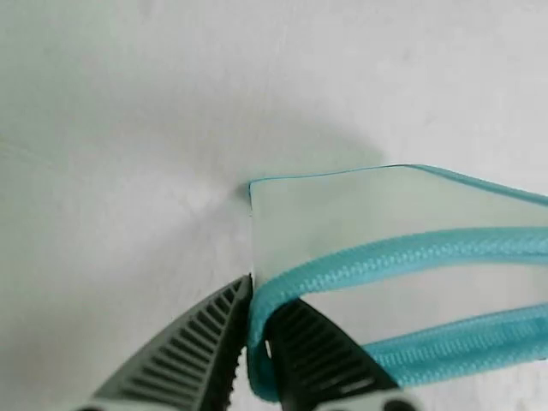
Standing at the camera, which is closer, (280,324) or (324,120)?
(280,324)

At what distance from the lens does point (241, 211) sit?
0.291m

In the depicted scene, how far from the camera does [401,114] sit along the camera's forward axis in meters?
0.304

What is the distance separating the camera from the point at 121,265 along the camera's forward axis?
28.1cm

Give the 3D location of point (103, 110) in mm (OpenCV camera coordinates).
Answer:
(-128, -73, 290)

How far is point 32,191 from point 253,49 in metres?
0.195

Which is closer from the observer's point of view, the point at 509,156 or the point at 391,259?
the point at 391,259

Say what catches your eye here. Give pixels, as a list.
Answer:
- pouch (342, 215)

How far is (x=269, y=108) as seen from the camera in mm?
298

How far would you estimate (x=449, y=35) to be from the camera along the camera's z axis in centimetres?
31.0

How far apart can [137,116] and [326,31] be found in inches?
6.31

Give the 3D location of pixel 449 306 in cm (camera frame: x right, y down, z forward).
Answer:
(11.6, 6.5, 25.8)

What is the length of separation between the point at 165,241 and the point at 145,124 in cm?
8.9

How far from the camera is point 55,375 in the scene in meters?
0.273

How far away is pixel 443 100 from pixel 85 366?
1.095 ft

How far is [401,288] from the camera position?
255 millimetres

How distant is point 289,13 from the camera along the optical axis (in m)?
0.304
